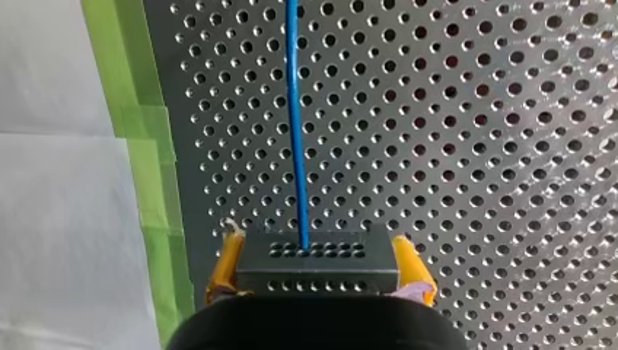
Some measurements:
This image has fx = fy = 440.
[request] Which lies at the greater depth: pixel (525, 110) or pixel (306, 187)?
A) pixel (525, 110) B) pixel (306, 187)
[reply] B
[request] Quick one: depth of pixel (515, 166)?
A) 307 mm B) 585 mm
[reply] A
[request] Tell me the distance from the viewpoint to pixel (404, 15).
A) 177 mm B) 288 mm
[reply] B
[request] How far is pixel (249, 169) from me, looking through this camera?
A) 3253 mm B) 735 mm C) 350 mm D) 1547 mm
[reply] C
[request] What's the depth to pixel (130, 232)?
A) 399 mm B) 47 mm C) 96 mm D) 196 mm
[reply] A
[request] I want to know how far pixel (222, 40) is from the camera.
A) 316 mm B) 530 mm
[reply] A
